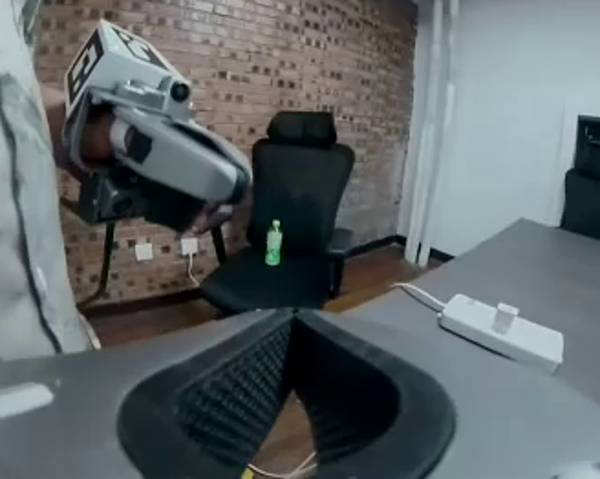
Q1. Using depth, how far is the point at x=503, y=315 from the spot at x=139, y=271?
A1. 5.0 feet.

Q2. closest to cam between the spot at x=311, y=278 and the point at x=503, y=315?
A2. The point at x=503, y=315.

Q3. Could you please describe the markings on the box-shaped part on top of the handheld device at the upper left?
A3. Black-and-white, blocky square markings.

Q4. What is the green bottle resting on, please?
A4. It is resting on the seat of a black chair.

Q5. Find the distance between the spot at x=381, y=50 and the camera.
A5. 5.6 feet.

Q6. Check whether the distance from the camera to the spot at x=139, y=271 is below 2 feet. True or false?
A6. False.

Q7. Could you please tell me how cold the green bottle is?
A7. Sorry, the photo can't show that.

